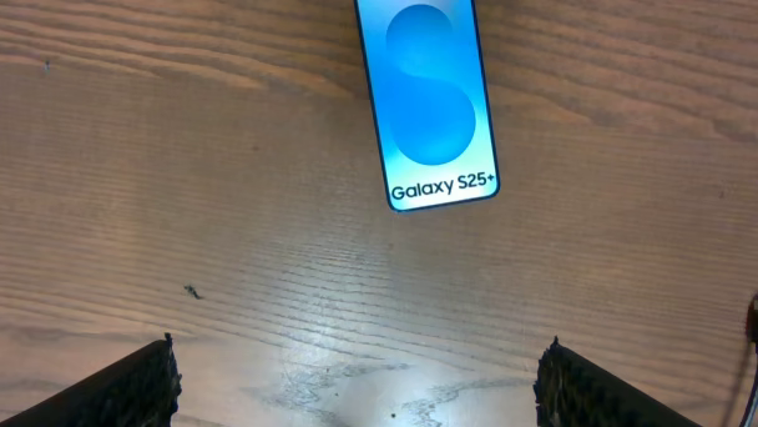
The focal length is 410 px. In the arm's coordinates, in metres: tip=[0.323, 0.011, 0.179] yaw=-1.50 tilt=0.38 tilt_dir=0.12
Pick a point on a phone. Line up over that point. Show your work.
Phone: at (422, 44)
Where the gripper would land: (366, 254)
Error right in the image ≈ 0.035 m
Error up in the image ≈ 0.137 m
Image right, in the arm's axes = (cos(yaw), sin(yaw)) = (cos(-1.50), sin(-1.50)) = (0.071, -0.997)
Image up, in the arm's axes = (-sin(yaw), cos(yaw)) = (0.997, 0.071)
Move = error right × image right + error up × image up = 0.035 × (0.071, -0.997) + 0.137 × (0.997, 0.071) = (0.139, -0.025) m
Goal = tip + move = (0.323, 0.011) + (0.139, -0.025) = (0.462, -0.014) m
Distance to move = √(0.139² + (-0.025)²) = 0.141 m
Lined up already (within 0.02 m)? 0.141 ≥ 0.02, so no
